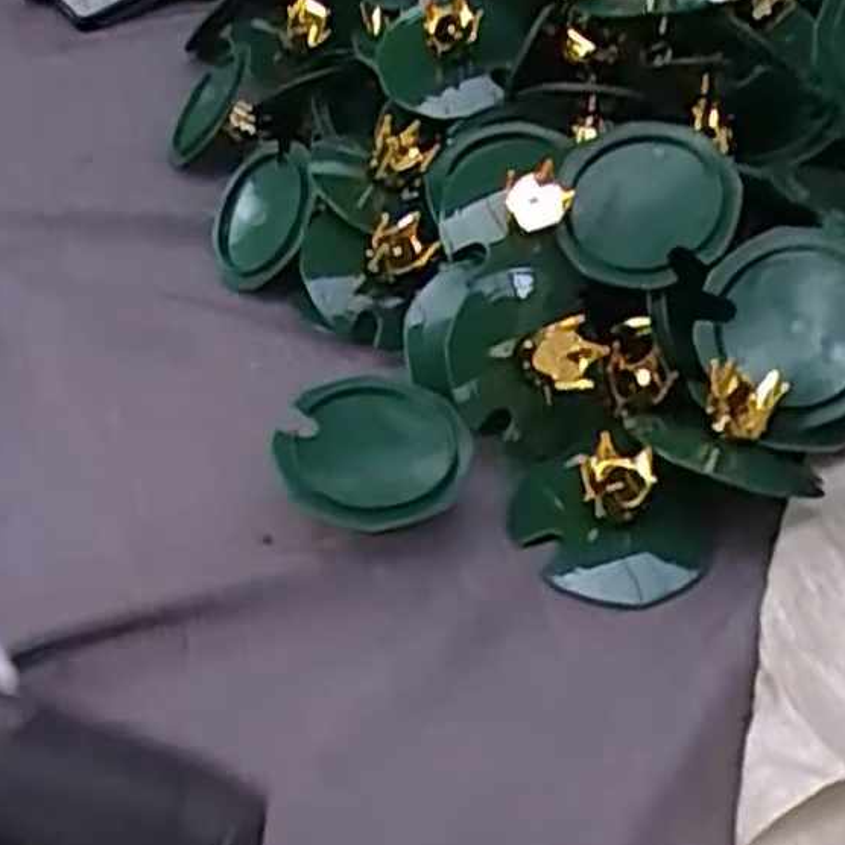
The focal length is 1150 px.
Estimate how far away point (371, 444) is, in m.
0.43
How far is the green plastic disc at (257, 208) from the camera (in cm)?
57.0
